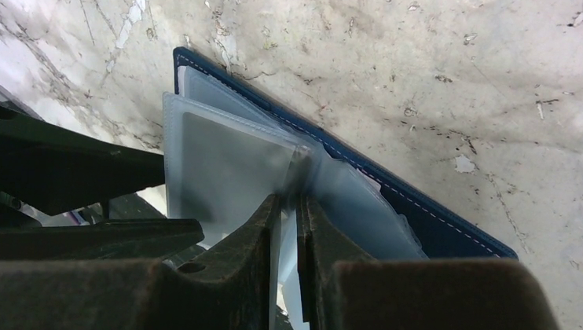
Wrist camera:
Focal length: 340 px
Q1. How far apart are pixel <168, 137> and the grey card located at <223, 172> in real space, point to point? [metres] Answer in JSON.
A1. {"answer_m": 0.028}

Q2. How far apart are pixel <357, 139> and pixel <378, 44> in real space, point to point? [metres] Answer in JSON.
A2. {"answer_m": 0.035}

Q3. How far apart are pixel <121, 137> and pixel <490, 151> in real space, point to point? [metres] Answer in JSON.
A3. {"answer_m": 0.241}

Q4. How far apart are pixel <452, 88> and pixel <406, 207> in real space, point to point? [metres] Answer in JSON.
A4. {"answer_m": 0.044}

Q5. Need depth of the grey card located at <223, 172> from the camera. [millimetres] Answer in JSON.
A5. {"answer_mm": 153}

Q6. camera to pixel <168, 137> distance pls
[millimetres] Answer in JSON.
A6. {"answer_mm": 151}

